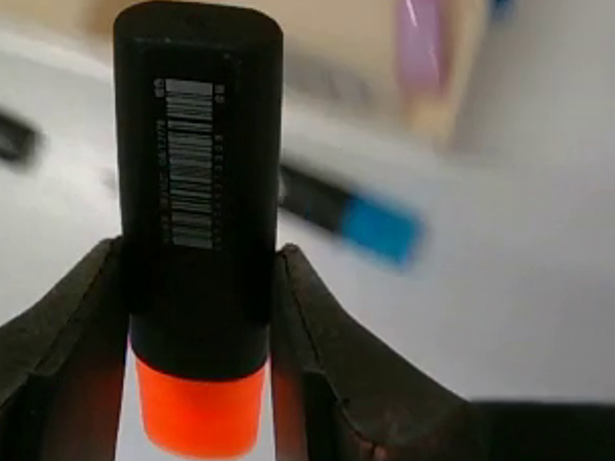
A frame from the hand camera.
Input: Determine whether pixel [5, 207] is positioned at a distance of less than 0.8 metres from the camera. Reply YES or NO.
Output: YES
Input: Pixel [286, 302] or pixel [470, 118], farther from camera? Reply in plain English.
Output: Of the pair pixel [286, 302] and pixel [470, 118], the one farther out is pixel [470, 118].
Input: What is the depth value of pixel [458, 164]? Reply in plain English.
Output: Relative to the camera, pixel [458, 164] sits at a depth of 0.399 metres.
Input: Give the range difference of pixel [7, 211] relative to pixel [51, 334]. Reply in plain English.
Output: With pixel [51, 334] set to zero depth, pixel [7, 211] sits at 0.324 metres.
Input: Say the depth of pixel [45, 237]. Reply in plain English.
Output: Seen from the camera, pixel [45, 237] lies at a depth of 0.418 metres.
